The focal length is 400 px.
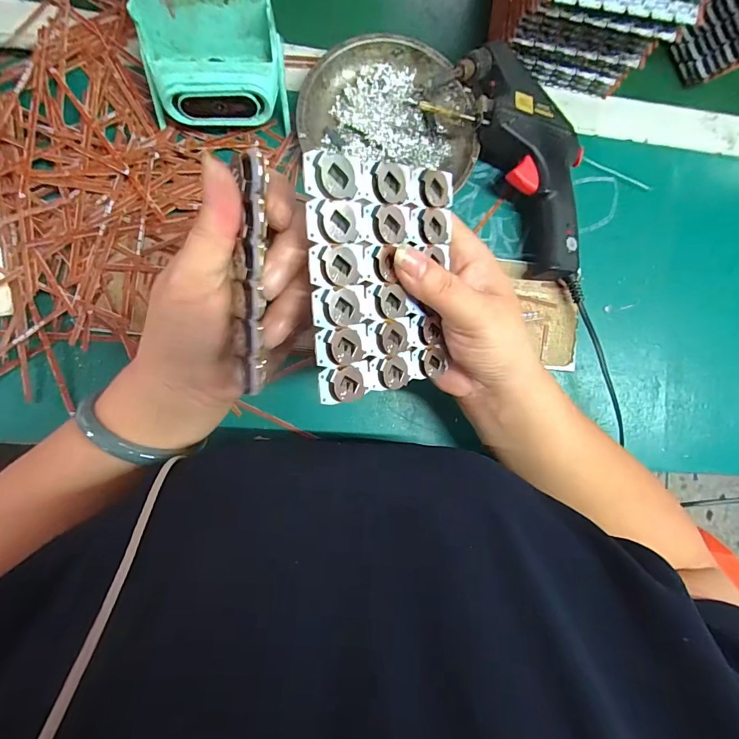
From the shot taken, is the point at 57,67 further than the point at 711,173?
No

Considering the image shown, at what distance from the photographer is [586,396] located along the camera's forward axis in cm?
35.6

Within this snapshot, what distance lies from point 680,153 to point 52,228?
1.751 feet

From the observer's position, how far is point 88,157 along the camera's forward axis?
11.52 inches

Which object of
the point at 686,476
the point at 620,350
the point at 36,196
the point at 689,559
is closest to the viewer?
the point at 689,559

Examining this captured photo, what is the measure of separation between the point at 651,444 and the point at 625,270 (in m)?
0.159

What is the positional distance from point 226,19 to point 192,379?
0.248 m

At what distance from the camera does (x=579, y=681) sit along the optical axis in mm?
139

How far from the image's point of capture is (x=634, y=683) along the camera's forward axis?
0.139 meters

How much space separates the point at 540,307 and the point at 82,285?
1.164 ft

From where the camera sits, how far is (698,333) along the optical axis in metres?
0.366

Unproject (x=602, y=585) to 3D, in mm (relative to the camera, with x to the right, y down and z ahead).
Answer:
(98, 91, 168)

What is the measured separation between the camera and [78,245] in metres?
0.288

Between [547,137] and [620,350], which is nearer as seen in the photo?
[547,137]

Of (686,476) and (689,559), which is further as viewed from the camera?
(686,476)

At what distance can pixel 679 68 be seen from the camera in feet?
1.251

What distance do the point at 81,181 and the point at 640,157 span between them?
0.468 meters

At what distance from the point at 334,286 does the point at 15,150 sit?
0.300 m

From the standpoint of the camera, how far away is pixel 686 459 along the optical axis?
0.364 meters

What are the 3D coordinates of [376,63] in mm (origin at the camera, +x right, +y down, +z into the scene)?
(6, -253, 331)

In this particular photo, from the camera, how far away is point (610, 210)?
36.3cm

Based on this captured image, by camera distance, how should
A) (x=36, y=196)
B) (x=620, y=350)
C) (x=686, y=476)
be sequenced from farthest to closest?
(x=686, y=476), (x=620, y=350), (x=36, y=196)

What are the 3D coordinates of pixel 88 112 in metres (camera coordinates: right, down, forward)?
(-0.208, -0.190, 0.296)
